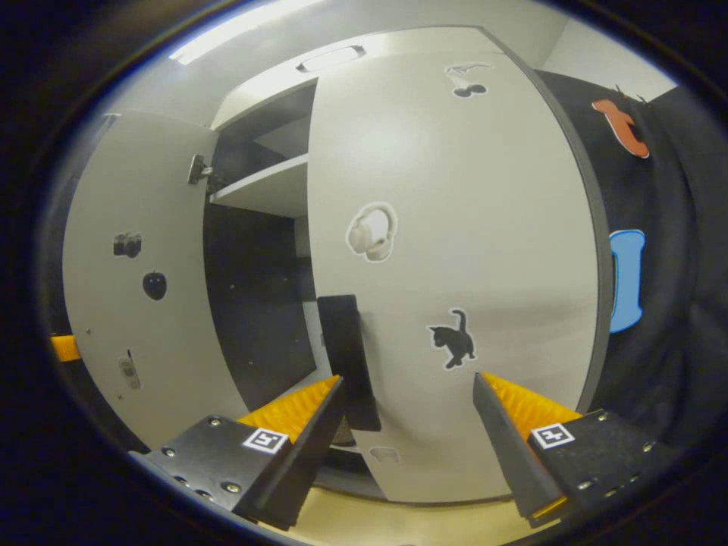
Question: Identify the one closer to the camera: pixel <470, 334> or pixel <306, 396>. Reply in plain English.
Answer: That would be pixel <306, 396>.

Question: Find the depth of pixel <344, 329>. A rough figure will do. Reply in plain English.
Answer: It's about 17 cm away.

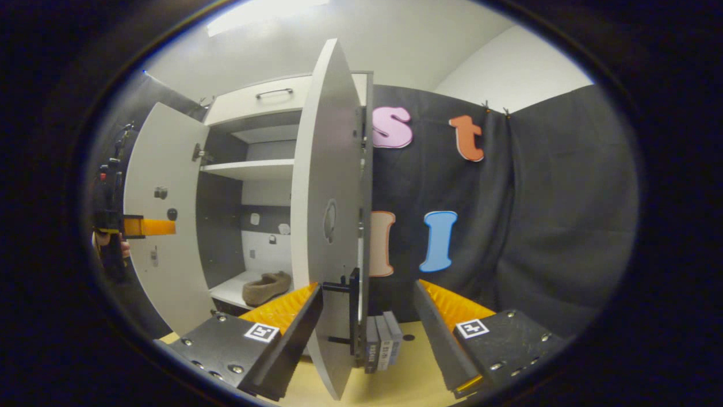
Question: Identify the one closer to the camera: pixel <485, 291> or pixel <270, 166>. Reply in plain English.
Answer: That would be pixel <270, 166>.

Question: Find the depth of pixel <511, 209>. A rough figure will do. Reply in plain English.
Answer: It's about 69 cm away.

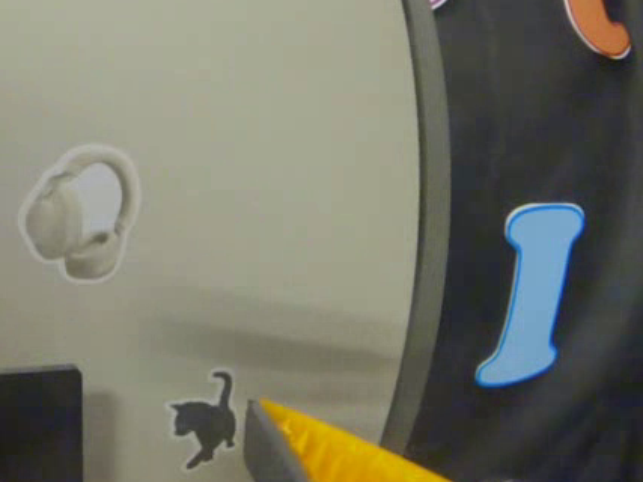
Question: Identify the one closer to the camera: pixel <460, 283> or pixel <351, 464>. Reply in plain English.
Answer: That would be pixel <351, 464>.

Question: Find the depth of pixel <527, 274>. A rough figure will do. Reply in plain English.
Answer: It's about 68 cm away.

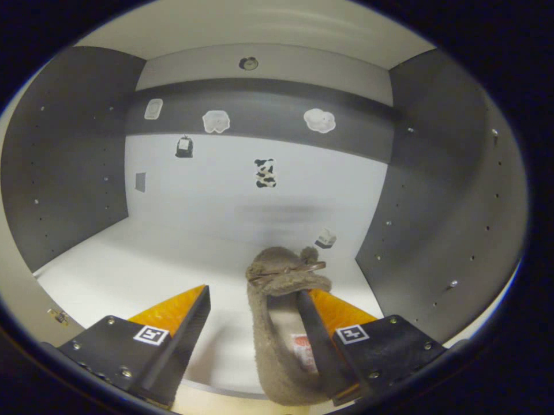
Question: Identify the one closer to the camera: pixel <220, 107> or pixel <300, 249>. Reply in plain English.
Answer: That would be pixel <220, 107>.

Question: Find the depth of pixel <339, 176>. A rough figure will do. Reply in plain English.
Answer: It's about 28 cm away.

